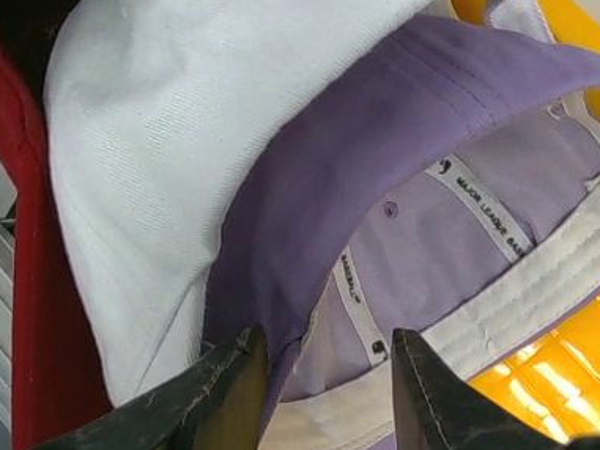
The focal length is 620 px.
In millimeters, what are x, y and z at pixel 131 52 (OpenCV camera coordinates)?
(-38, -38, 145)

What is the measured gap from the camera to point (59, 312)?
0.177 metres

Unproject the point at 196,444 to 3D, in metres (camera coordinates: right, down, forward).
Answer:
(-0.014, 0.030, 0.084)

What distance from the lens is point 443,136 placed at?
5.24 inches

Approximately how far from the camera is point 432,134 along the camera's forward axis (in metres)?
0.134

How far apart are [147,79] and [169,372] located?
0.067 meters

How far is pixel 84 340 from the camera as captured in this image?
185mm

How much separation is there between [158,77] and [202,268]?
0.042m

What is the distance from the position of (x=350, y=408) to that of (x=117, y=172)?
174 mm

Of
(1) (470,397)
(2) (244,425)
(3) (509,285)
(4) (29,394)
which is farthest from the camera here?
(3) (509,285)

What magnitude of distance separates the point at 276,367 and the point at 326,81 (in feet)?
0.228

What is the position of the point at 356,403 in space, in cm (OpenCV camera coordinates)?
(2.6, 8.2, 27.8)

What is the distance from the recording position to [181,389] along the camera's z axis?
4.00 inches

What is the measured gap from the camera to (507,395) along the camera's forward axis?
28.9cm

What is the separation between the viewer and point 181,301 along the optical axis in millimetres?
142

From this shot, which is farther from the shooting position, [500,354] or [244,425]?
[500,354]

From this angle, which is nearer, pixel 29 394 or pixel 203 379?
pixel 203 379

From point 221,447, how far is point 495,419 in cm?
4.5

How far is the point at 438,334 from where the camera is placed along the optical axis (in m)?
0.293

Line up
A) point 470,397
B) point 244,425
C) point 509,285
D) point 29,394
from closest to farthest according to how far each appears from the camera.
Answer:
point 470,397 → point 244,425 → point 29,394 → point 509,285

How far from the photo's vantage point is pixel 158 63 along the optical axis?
0.459 ft

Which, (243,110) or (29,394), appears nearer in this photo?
(243,110)

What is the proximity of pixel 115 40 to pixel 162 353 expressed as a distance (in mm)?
74
